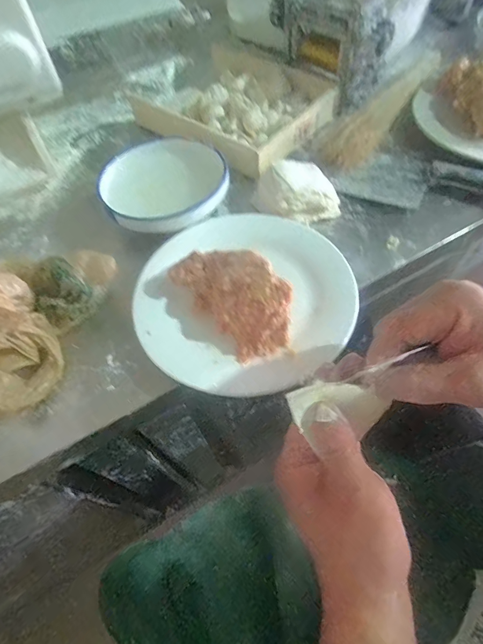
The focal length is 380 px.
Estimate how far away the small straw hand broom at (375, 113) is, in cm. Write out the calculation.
Opposite edges: (315, 151), (441, 58)
Real size ≈ 22.5 cm
Apparent size = √((441 − 315)² + (151 − 58)²) = 157 px
Depth = focal length × real size / apparent size = 380 × 22.5 / 157 = 54.5 cm
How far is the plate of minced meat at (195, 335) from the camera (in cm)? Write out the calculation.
Opposite edges: (131, 305), (359, 305)
Real size ≈ 22.8 cm
Apparent size = 359 − 131 = 228 px
Depth = focal length × real size / apparent size = 380 × 22.8 / 228 = 38.0 cm
